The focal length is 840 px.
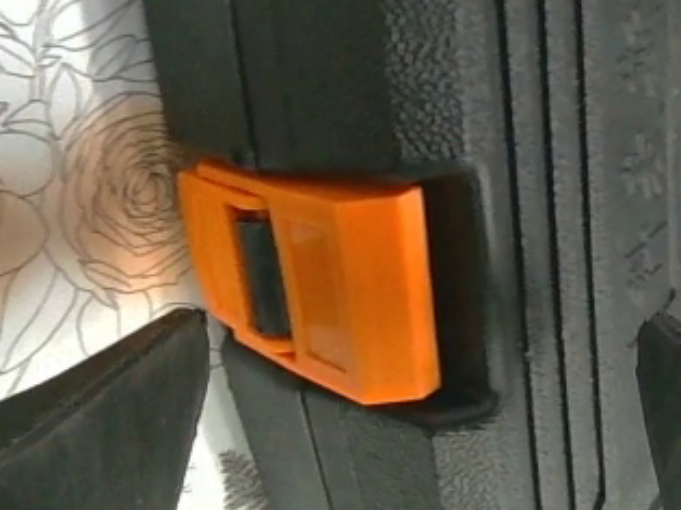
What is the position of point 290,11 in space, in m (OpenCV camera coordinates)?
(-0.007, -0.036, 0.124)

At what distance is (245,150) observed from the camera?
140mm

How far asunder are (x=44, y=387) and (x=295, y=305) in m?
0.044

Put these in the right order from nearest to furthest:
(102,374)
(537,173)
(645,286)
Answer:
(102,374)
(537,173)
(645,286)

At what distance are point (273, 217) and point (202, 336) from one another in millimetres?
27

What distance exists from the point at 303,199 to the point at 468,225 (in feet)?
0.083

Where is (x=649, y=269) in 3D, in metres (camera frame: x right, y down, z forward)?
(0.065, 0.003, 0.172)

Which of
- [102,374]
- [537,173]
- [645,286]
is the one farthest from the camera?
[645,286]

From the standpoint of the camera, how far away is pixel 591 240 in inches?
5.95

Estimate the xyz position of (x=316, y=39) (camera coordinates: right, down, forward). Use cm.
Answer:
(-0.3, -3.1, 12.3)

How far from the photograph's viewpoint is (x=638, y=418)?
0.180 m

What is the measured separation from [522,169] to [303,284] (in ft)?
0.129

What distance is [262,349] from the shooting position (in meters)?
0.153

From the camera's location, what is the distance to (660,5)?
15.7cm

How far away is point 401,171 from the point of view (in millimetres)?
123

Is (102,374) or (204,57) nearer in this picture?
(102,374)

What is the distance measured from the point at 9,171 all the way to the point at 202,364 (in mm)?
45

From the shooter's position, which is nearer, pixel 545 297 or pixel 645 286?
pixel 545 297

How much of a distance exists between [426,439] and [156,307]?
62 millimetres

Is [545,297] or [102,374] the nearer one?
[102,374]

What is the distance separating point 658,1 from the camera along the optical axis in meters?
0.156

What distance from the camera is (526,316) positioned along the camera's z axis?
0.138 metres

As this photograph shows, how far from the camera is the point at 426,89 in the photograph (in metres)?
0.117
